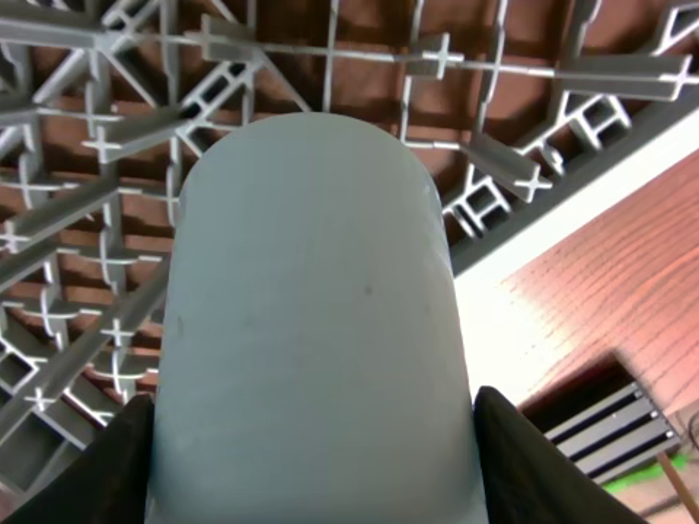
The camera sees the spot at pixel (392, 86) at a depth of 229 millimetres.
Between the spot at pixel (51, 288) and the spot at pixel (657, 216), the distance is 342 millimetres.
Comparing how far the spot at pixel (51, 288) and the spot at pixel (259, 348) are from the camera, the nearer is the spot at pixel (259, 348).
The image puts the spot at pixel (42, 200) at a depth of 242 millimetres.
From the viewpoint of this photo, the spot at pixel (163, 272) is 232 millimetres away.
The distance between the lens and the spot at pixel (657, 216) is 268 millimetres.
